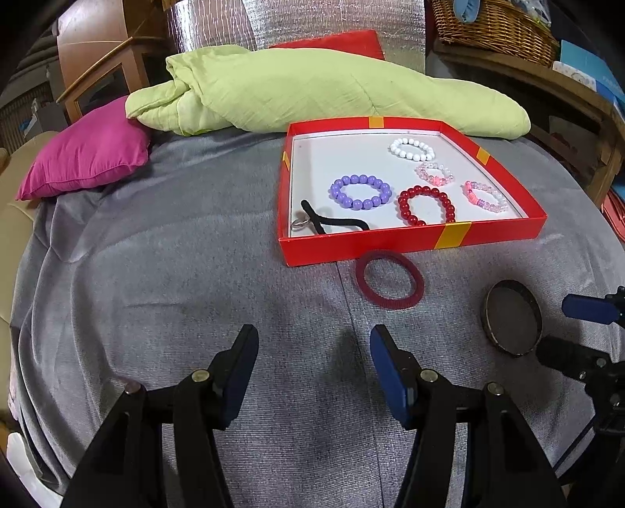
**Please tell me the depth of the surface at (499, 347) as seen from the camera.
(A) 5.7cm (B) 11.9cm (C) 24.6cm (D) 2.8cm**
B

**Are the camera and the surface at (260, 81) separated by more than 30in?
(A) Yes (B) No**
B

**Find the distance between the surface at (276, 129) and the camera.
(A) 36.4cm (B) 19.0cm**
A

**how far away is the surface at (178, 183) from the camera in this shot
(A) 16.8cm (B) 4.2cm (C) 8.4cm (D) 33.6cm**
D

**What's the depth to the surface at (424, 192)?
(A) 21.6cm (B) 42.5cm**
A

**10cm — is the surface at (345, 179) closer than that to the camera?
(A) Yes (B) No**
B

